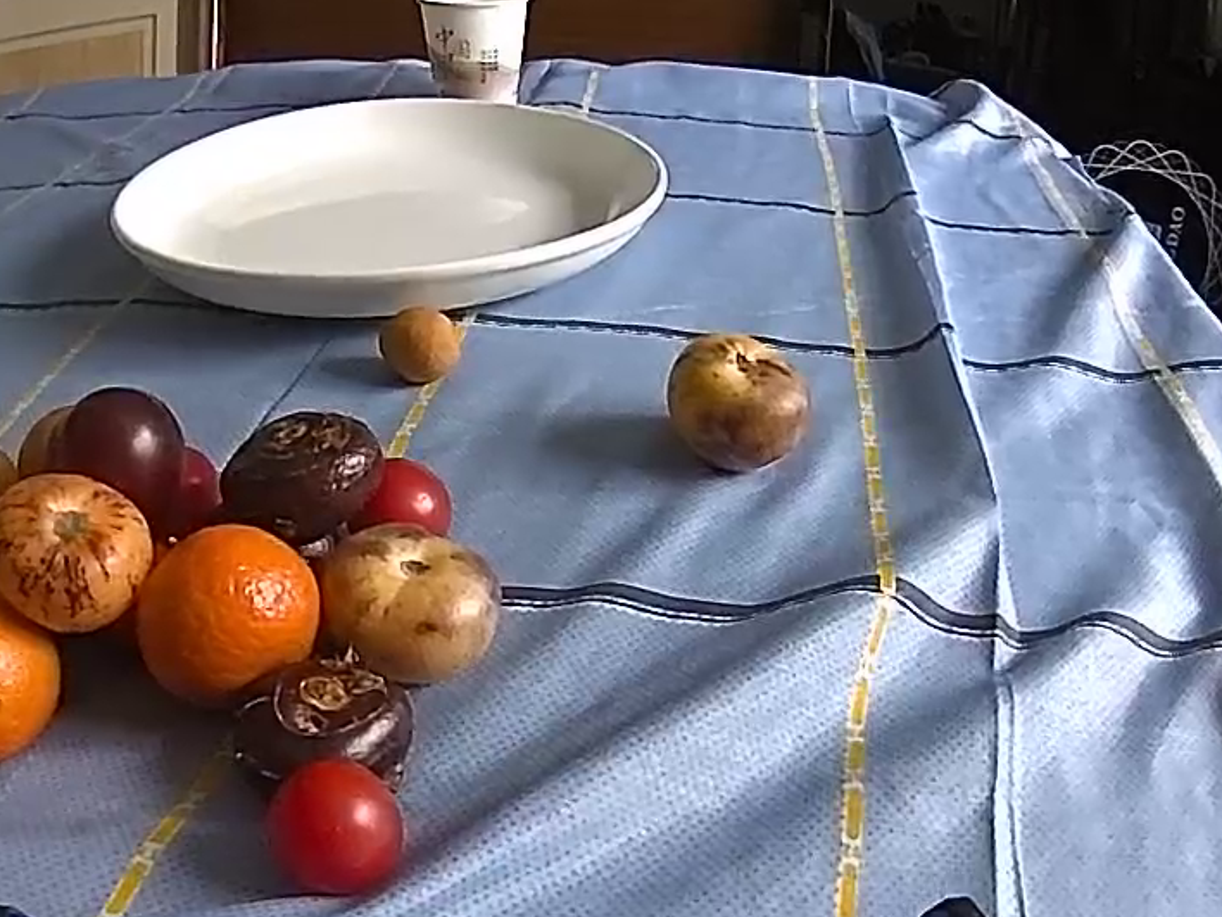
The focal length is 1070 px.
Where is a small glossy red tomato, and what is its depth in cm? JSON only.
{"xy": [328, 821], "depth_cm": 20.5}
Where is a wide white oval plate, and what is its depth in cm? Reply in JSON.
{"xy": [368, 204], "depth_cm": 51.2}
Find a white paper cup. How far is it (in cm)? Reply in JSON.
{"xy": [473, 25], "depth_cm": 59.8}
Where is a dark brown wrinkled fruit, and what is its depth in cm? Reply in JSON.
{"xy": [301, 477], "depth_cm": 26.7}
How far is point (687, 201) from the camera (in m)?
0.521
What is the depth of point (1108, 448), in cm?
34.0
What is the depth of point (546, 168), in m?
0.526
